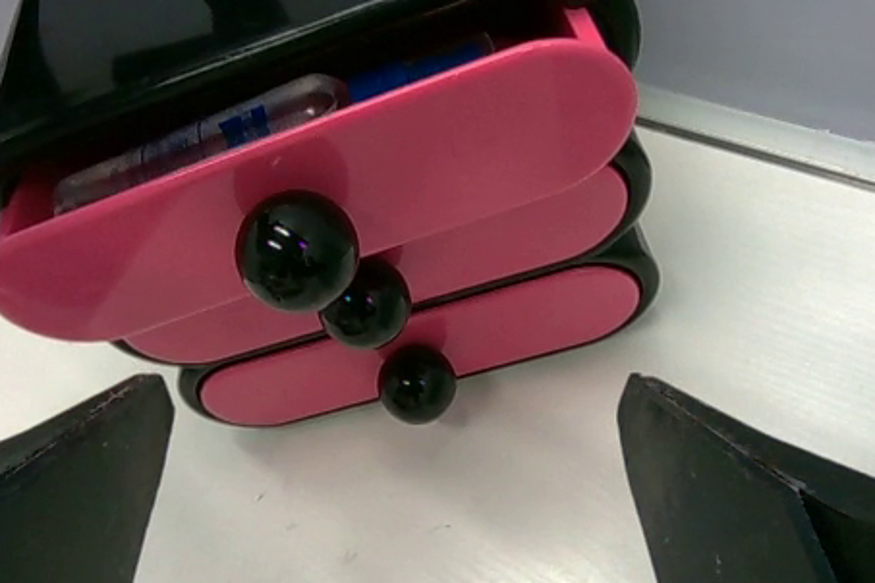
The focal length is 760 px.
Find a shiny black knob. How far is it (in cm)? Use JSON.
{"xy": [296, 251], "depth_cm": 18.2}
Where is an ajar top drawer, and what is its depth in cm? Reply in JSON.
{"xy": [445, 143], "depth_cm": 18.5}
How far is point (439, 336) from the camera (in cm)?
29.0
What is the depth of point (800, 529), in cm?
8.1
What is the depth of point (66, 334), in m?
0.217
